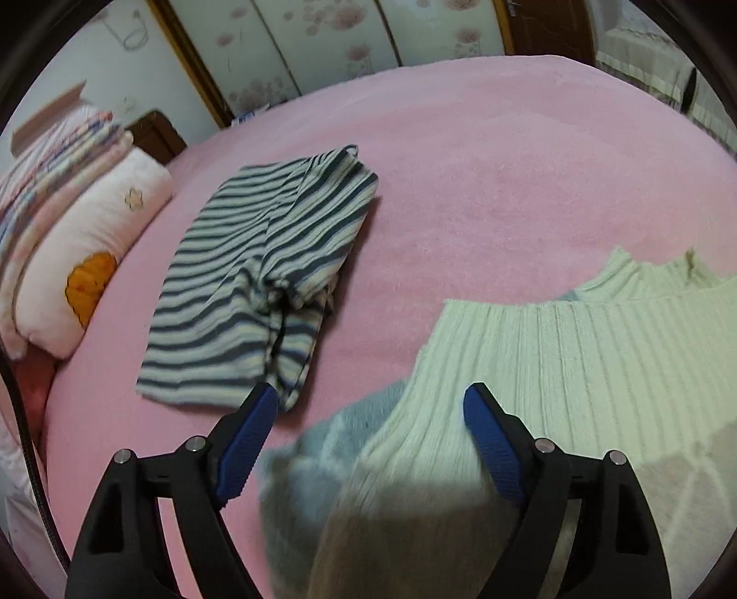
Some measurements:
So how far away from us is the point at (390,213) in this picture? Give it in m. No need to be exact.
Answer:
about 0.24 meters
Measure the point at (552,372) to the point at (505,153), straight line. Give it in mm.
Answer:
about 241 millimeters
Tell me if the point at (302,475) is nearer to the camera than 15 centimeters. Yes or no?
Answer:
yes
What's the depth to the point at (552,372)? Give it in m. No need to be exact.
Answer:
about 0.11 meters
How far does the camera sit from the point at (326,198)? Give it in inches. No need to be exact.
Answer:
about 9 inches
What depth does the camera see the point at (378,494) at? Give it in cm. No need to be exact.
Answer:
about 10 centimeters
